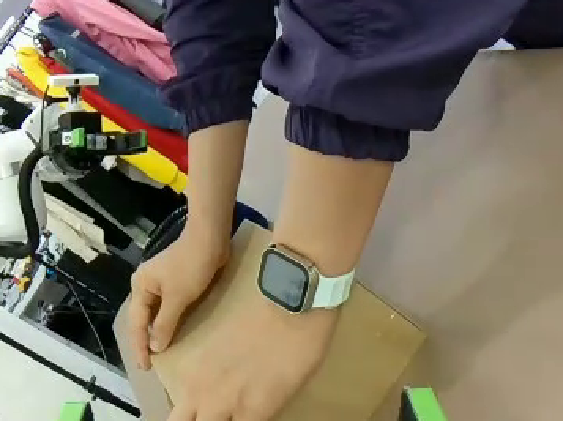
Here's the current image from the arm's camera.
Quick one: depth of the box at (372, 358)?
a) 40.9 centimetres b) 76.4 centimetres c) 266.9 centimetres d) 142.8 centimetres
a

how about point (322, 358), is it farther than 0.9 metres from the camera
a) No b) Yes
a

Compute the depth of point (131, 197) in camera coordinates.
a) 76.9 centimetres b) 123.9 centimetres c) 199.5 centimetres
c

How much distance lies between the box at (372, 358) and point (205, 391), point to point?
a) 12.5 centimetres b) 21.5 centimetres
a

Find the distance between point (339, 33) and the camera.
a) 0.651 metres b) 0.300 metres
b

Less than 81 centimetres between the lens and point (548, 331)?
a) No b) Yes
b

